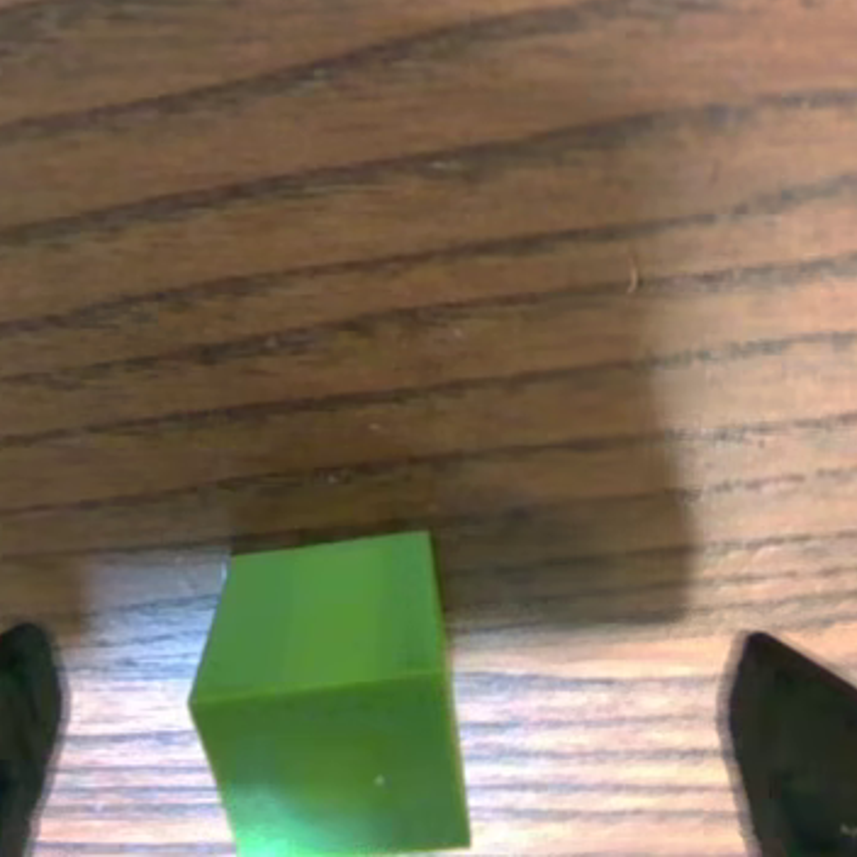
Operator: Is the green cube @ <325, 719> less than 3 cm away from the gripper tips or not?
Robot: Yes.
